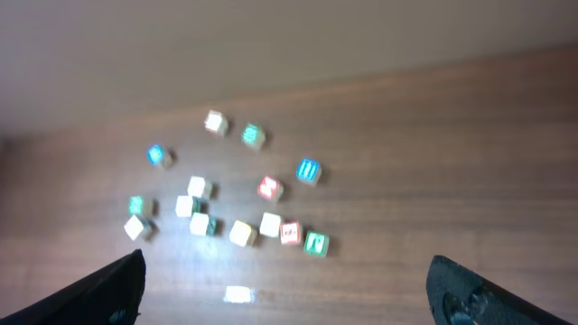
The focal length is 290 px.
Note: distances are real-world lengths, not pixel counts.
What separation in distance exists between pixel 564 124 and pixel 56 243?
94.9 cm

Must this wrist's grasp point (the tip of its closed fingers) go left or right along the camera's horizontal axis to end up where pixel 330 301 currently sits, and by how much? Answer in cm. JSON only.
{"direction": "right", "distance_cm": 6.5}

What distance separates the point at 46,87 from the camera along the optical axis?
594 millimetres

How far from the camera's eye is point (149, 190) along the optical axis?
59.7 cm

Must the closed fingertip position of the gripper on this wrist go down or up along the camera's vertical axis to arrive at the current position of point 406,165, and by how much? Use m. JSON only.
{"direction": "up", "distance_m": 0.028}

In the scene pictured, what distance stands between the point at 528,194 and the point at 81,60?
748mm

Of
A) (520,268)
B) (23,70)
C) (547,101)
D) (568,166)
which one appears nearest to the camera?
(520,268)

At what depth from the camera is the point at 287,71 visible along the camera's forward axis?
1.791 feet

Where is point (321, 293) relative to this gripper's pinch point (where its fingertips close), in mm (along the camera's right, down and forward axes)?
(52, 163, 342)

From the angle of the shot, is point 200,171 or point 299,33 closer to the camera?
point 299,33

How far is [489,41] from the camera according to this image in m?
0.469

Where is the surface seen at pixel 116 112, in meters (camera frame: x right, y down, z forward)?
(-0.400, -0.116, 0.684)

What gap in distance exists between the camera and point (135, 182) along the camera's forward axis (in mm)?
616

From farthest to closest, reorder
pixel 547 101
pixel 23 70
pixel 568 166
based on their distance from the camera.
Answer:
1. pixel 23 70
2. pixel 547 101
3. pixel 568 166

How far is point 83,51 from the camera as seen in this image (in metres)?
0.495

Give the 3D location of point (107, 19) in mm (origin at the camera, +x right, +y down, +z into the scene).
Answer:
(-267, -212, 432)

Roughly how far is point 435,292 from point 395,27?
451 mm

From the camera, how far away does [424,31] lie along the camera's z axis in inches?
17.81

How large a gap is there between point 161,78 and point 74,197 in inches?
13.62

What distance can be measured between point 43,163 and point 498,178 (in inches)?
37.86

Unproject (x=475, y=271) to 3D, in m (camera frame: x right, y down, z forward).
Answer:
(0.256, 0.148, 0.392)

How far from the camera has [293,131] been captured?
1.808 ft

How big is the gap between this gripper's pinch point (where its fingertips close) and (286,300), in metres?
0.395

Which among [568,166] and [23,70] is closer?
[568,166]

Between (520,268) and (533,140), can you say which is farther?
(533,140)

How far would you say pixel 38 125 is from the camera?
749 mm

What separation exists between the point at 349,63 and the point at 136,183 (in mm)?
490
